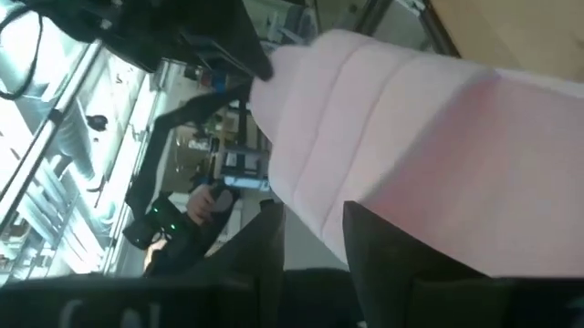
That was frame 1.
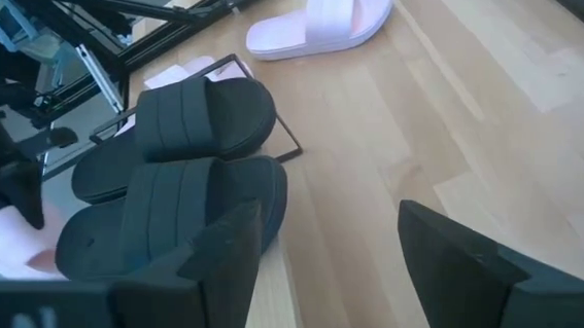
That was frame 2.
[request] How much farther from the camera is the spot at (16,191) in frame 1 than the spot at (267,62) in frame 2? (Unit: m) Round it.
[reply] 1.5 m
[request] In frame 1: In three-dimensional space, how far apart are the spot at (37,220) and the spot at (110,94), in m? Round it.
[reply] 1.7 m
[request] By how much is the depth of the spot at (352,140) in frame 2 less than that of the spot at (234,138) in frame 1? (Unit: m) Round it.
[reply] 3.1 m
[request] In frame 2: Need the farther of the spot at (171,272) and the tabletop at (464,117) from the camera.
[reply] the tabletop at (464,117)
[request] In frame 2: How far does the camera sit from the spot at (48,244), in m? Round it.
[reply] 0.4 m
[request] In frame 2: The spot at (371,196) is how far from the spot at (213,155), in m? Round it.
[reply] 0.2 m
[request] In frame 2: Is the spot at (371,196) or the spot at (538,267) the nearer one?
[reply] the spot at (538,267)
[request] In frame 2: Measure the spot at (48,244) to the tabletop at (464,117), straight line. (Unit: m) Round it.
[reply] 0.5 m
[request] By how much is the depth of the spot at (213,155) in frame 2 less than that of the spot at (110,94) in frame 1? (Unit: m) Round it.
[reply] 3.4 m
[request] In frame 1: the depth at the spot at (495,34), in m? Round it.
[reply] 0.4 m
